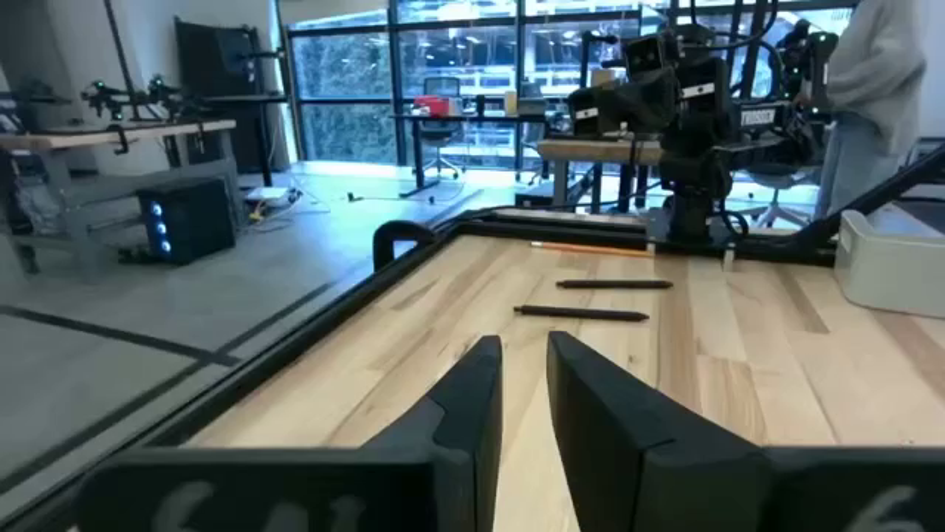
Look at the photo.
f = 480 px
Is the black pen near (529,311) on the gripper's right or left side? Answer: Going by the photo, right.
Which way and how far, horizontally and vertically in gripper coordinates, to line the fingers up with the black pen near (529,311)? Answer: Shift 0.047 metres to the right and 0.171 metres down.
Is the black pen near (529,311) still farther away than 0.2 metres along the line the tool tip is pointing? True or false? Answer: true
